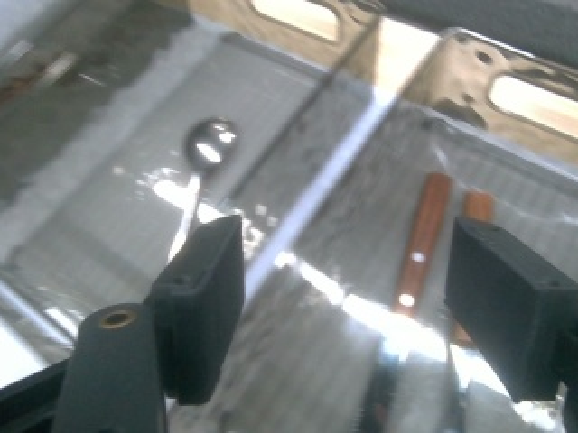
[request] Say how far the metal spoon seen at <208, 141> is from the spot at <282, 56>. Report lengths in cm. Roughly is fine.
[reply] 10 centimeters
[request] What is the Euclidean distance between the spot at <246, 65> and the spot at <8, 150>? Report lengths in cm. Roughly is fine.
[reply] 20 centimeters
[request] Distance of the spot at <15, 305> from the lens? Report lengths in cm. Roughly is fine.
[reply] 27 centimeters
